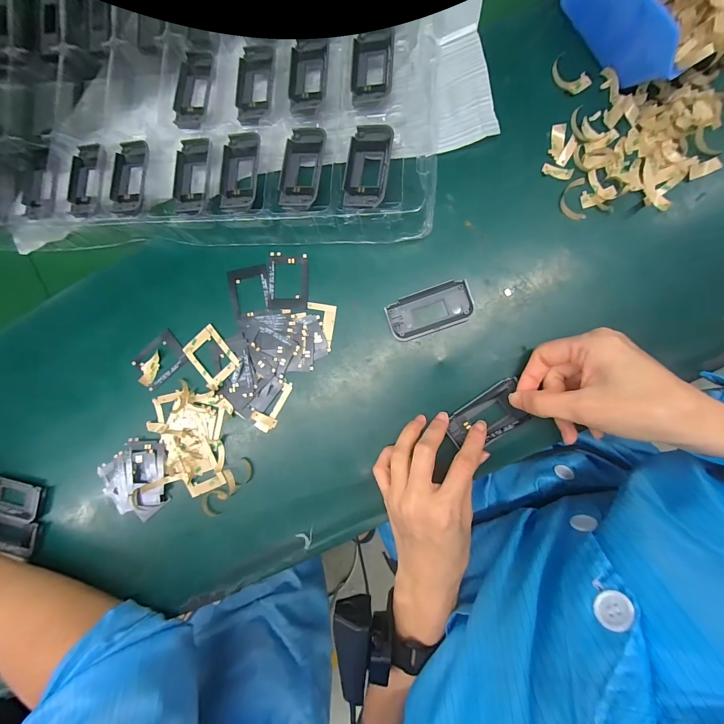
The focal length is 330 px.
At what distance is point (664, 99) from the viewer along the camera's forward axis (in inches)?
10.83

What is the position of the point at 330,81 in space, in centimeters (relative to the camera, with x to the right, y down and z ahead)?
(-2.9, -26.0, 30.4)

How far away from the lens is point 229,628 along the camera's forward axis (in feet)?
1.581

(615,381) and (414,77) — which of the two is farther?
(414,77)

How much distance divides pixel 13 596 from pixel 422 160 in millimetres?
568

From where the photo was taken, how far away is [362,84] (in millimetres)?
301

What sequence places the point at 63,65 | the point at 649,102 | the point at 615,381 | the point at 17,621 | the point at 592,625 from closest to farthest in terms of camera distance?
the point at 592,625 → the point at 615,381 → the point at 649,102 → the point at 17,621 → the point at 63,65

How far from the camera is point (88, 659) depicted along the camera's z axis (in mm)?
273

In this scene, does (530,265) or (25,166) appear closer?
(530,265)

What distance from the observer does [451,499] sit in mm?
247

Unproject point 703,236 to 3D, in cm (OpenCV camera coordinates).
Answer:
(28.3, -10.4, 27.3)

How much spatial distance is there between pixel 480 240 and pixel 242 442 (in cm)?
29.5

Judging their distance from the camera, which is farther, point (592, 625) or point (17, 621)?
point (17, 621)

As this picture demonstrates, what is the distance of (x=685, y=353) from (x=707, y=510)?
122mm

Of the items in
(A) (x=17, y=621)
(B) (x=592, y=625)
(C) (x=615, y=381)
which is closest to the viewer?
(B) (x=592, y=625)

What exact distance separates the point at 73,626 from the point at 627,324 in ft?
1.942

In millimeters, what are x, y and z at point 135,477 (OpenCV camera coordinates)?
(-229, 117, 332)

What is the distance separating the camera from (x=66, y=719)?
250 mm

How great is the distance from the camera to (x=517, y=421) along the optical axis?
0.921 feet

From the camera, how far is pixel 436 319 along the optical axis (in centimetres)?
29.9

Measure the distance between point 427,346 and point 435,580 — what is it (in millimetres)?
191

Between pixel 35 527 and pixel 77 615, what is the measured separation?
0.331 ft

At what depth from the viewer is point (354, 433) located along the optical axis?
308mm
